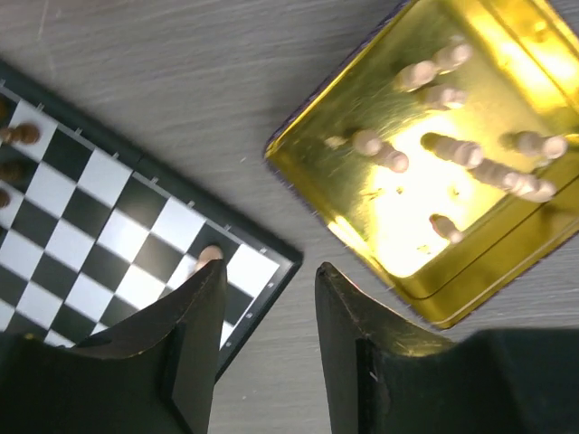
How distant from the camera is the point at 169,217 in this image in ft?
0.949

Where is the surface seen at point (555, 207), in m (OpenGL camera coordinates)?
(0.182, 0.006, -0.273)

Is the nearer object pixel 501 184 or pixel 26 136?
pixel 501 184

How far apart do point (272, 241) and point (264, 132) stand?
0.265ft

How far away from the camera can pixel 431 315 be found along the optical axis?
268 millimetres

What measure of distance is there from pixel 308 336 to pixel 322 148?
155 millimetres

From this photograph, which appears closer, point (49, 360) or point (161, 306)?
point (49, 360)

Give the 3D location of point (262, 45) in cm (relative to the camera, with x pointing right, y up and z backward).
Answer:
(-1.9, 11.9, -27.3)

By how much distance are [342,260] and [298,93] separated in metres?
0.130

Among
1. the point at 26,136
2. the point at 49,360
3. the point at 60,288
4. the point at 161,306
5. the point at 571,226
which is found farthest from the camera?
the point at 60,288

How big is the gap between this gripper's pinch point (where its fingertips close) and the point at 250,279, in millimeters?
153

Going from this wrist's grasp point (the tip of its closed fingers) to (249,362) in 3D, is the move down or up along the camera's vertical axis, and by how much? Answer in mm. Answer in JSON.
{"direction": "down", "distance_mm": 105}

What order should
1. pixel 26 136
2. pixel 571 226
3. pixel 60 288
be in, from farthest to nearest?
pixel 60 288 → pixel 26 136 → pixel 571 226

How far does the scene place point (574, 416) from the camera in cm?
3.0

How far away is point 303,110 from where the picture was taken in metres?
0.231

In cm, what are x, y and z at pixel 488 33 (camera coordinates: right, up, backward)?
(13.0, 12.1, -26.0)

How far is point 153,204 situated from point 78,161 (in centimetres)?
6.3

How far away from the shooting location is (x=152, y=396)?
61 mm

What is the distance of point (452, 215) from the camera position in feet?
0.956

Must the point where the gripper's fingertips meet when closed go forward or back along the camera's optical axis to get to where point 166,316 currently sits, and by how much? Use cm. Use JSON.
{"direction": "back", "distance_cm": 6.2}

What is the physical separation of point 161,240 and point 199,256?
0.031 m

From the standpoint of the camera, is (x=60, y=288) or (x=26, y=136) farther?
(x=60, y=288)

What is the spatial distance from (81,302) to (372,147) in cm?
25.8

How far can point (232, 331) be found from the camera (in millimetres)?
309

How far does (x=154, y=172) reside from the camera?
0.283 meters

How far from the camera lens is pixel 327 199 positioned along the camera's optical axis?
0.961ft

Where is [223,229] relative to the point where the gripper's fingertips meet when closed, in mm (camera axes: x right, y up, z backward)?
(-41, 11, -141)
